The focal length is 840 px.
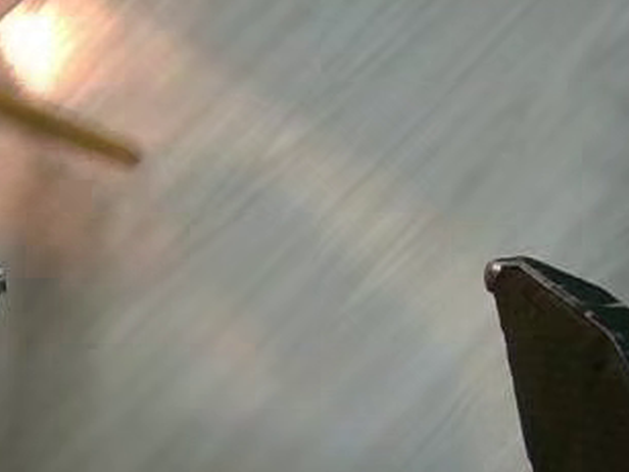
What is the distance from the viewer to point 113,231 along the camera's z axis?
0.747 meters

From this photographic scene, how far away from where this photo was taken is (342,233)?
72.1cm

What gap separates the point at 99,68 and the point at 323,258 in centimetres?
28.5

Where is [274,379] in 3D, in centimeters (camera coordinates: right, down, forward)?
(-3.6, 11.9, 70.9)

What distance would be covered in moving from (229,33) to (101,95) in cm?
13.6

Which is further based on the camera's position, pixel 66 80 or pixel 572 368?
pixel 66 80

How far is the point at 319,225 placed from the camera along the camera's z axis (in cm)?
72.5

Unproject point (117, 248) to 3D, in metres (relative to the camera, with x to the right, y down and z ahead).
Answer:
(-0.180, 0.011, 0.744)

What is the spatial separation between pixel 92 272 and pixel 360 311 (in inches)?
9.51

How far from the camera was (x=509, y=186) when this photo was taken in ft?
2.350

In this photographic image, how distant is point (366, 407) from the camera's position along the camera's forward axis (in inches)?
27.48

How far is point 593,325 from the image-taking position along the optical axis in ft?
0.299

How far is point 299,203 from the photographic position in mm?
732

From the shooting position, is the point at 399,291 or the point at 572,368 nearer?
the point at 572,368

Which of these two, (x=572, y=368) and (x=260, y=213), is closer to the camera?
(x=572, y=368)

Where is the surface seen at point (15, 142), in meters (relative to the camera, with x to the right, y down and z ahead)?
(-0.289, -0.090, 0.769)

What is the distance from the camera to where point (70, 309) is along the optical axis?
2.423 ft

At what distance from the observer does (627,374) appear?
0.277 feet

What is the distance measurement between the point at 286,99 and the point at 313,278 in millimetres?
165

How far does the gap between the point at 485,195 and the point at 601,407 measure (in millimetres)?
639

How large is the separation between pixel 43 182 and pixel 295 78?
10.04 inches
